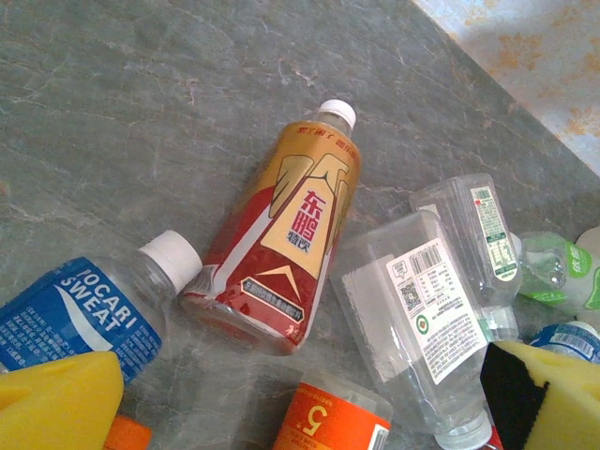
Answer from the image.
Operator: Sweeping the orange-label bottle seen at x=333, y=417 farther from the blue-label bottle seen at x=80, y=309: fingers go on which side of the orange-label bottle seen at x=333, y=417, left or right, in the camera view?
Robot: left
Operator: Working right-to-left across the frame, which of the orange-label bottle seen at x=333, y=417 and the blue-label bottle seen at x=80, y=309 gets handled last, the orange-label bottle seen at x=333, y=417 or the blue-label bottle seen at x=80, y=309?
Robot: the blue-label bottle
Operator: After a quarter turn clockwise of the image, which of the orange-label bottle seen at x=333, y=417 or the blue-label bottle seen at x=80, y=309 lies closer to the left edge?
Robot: the orange-label bottle
